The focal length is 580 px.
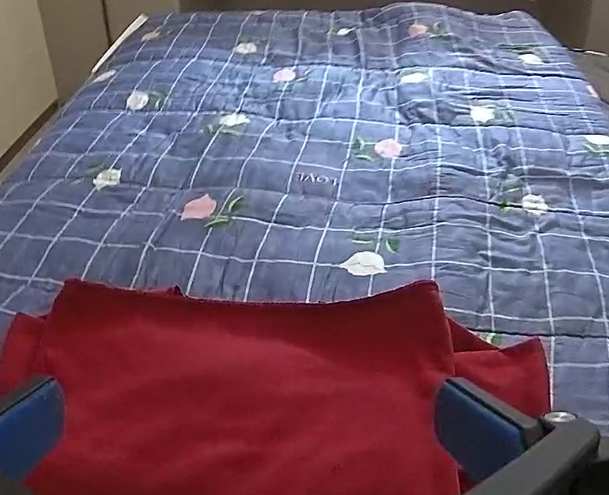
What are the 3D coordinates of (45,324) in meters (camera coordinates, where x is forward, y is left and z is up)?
(0.554, 0.265, -0.080)

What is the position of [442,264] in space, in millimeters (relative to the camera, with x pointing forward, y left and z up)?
(654, -158, -19)

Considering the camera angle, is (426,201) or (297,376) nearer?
(297,376)

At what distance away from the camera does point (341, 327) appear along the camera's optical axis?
564mm

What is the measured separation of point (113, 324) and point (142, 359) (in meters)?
0.05

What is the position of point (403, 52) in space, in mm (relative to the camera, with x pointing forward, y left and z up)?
(1131, -207, 396)

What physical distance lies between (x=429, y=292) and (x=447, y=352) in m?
0.06

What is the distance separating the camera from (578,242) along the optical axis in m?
0.68

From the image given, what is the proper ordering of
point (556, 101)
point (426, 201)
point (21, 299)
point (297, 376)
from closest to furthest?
point (297, 376), point (21, 299), point (426, 201), point (556, 101)

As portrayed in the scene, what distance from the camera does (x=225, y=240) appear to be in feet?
2.30

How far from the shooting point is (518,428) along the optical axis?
3.88 inches

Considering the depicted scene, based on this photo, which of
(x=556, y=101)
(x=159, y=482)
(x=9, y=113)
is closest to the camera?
(x=159, y=482)

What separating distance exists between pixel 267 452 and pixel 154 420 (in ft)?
0.36

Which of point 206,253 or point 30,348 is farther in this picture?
point 206,253

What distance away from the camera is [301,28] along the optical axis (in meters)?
1.25

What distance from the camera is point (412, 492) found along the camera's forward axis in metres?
0.44

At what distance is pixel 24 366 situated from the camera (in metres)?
0.53

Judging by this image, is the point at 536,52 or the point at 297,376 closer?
the point at 297,376

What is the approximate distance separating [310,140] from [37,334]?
50.6 cm

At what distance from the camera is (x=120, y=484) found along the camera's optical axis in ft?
1.45

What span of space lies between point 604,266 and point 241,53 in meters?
0.82

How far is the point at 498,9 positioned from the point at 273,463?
218.9 cm

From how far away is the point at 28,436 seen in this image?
107 mm
